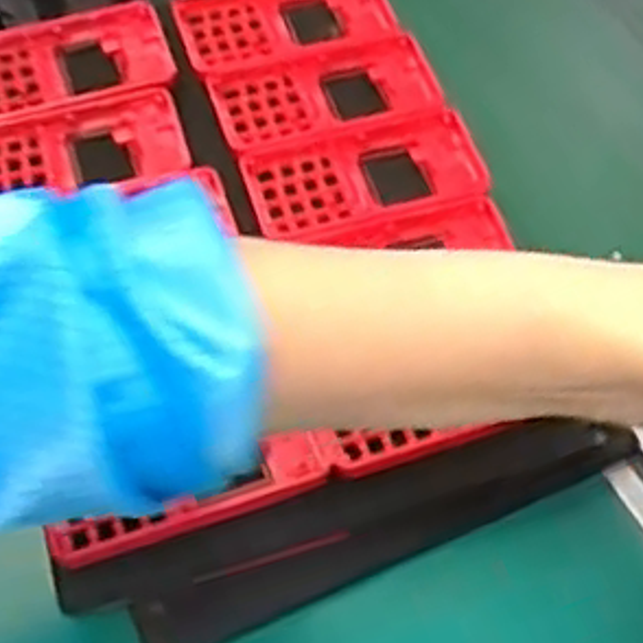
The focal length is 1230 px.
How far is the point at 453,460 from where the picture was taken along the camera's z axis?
54.8 cm

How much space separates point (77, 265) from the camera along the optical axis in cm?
35.2

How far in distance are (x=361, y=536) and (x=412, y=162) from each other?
0.203 metres

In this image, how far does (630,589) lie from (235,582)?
0.614 ft

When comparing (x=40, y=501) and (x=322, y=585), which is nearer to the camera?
(x=40, y=501)

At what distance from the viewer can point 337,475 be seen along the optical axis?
54.3 cm

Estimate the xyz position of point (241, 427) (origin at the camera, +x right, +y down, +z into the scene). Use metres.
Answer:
(-0.023, 0.031, 0.367)

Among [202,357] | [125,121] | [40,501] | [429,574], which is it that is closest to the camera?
[202,357]

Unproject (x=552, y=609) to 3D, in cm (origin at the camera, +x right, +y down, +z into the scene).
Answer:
(10.9, 13.6, 59.2)

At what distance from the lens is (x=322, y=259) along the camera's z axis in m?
0.369

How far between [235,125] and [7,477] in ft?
1.098

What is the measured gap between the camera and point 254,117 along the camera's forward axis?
66.7cm

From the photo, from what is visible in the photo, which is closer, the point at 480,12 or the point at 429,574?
the point at 429,574

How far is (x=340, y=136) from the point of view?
25.30 inches

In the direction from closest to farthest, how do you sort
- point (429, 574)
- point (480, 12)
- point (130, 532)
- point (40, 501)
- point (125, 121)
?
1. point (40, 501)
2. point (130, 532)
3. point (429, 574)
4. point (125, 121)
5. point (480, 12)

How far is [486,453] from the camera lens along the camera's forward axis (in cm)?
54.8

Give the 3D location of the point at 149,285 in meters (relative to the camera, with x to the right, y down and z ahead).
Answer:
(-0.050, -0.011, 0.359)

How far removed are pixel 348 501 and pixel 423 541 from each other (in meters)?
0.043

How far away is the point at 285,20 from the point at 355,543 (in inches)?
12.42

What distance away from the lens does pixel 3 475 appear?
36.1 cm

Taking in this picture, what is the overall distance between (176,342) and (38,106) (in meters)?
0.362

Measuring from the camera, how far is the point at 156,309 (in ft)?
1.153
